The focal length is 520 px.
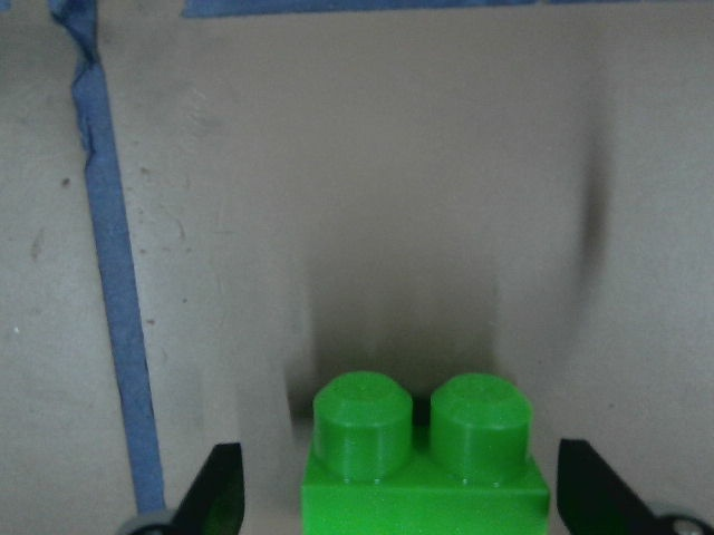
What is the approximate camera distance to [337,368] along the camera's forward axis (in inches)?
6.15

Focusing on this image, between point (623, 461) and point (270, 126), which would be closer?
point (270, 126)

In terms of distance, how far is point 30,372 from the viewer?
0.161 metres

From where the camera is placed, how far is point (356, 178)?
0.141 m

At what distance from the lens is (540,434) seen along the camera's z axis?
0.159 metres

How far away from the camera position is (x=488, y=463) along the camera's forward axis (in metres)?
0.129

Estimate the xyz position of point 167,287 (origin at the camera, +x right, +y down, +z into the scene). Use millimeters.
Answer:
(-58, 7, 152)

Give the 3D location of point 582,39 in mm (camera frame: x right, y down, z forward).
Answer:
(56, -57, 130)

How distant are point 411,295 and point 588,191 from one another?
5.6 centimetres

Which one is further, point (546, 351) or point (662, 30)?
point (546, 351)

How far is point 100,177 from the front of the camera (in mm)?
144

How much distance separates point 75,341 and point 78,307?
12mm

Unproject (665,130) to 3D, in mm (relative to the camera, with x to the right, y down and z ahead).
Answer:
(79, -35, 135)

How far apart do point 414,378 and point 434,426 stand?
0.069 ft

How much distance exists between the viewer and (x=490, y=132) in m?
0.137

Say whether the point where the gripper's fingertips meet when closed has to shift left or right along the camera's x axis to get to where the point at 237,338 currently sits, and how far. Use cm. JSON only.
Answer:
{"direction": "left", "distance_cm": 4.9}

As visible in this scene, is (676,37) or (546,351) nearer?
(676,37)

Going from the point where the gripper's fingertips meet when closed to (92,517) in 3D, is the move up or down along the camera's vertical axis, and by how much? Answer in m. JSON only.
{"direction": "down", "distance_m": 0.026}

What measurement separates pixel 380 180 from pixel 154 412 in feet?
0.334

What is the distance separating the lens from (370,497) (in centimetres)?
13.0

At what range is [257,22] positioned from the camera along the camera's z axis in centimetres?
13.2

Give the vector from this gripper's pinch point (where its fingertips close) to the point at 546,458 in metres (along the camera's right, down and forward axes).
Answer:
(0.046, 0.001, 0.001)

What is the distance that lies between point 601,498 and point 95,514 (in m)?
0.159

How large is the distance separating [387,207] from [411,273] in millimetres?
20

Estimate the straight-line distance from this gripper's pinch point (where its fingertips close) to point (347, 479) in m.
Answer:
0.032
